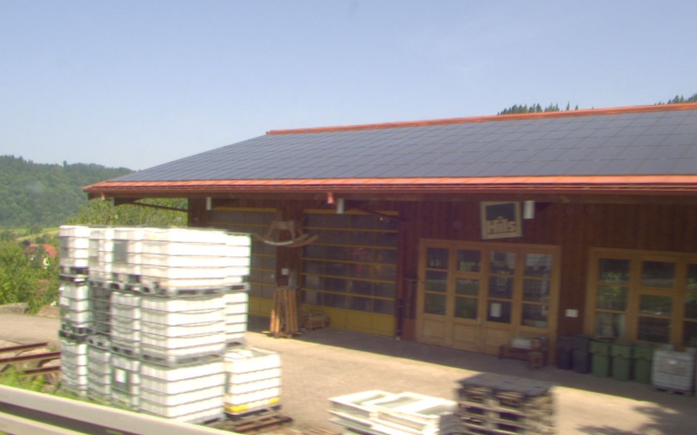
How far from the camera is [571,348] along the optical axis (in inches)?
665

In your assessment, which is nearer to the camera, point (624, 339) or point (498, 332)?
point (624, 339)

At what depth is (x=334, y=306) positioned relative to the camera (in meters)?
26.1

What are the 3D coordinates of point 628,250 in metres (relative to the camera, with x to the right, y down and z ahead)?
(8.12, 0.88, 16.74)

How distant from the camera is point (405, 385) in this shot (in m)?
15.4

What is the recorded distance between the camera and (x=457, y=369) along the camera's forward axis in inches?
675

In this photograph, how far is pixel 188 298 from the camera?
35.2 ft

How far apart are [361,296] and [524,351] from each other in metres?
6.96

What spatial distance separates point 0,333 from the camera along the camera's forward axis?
21496mm

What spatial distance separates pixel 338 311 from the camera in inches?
934

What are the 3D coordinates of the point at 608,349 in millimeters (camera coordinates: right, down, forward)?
(7309, 3556, 16072)

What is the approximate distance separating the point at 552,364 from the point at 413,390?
5.64 m

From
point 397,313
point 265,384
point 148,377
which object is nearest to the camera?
point 148,377

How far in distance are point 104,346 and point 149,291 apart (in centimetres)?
242

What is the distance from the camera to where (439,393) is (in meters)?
14.7

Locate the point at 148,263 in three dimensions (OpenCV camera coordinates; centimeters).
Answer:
(-347, 79, 1088)

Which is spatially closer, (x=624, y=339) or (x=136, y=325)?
(x=136, y=325)

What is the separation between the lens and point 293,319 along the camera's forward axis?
2143 cm

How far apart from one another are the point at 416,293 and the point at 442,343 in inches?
76.7

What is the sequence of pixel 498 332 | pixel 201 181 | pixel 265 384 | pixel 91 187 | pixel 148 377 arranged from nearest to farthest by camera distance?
pixel 148 377 < pixel 265 384 < pixel 498 332 < pixel 201 181 < pixel 91 187

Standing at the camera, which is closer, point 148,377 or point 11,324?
point 148,377

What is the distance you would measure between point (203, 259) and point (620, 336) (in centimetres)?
1236

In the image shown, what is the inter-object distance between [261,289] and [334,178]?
9038mm
